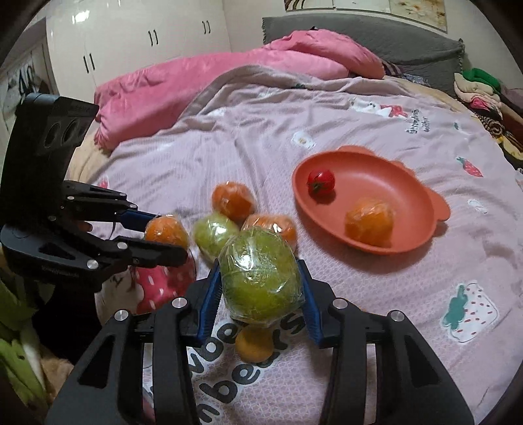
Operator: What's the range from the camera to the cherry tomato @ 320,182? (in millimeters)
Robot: About 191mm
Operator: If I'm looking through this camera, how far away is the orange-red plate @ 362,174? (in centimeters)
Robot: About 20.7cm
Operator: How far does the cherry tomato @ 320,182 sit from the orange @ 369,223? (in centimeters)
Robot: About 7.5cm
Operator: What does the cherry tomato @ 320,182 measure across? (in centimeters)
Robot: About 2.9cm
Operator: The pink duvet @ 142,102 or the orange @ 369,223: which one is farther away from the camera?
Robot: The pink duvet
